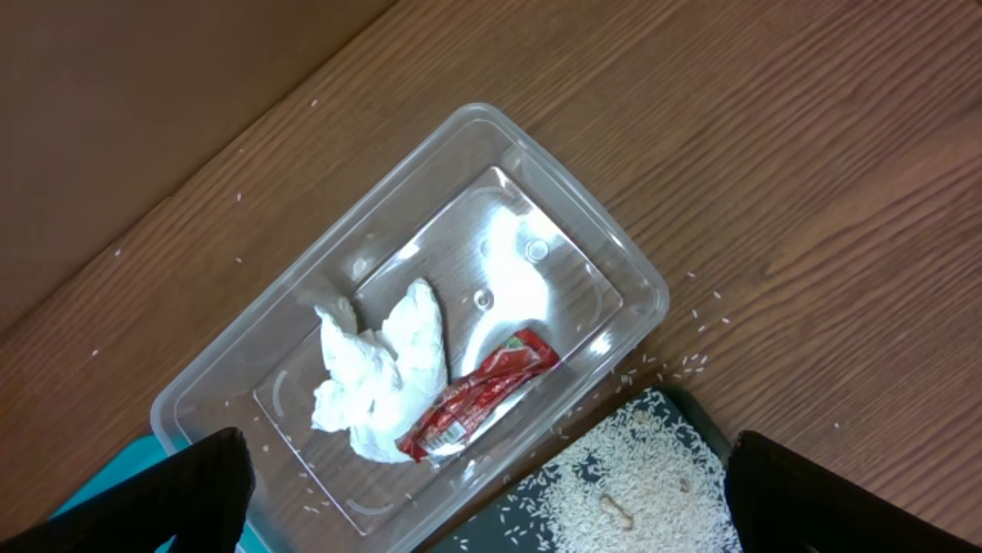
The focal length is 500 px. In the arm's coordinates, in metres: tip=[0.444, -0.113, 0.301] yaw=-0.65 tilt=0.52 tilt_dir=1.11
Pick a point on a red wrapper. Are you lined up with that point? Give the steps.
Red wrapper: pixel (523, 358)
Going straight down, the gripper lands at: (529, 349)
Gap right in the image: about -0.005 m
Gap up in the image: about -0.007 m
Image right, in the arm's axes = (cos(yaw), sin(yaw)) = (cos(-0.65), sin(-0.65)) = (0.796, -0.605)
Image up, in the arm's axes = (-sin(yaw), cos(yaw)) = (0.605, 0.796)
Move = gap right * image right + gap up * image up = -0.005 * (0.796, -0.605) + (-0.007) * (0.605, 0.796) = (-0.008, -0.003) m
New position = tip + move = (0.444, -0.113) + (-0.008, -0.003) = (0.436, -0.116) m
Length of the move = sqrt((-0.008)^2 + (-0.003)^2) = 0.009 m
Lined up (within 0.02 m)? 0.009 < 0.02, so yes
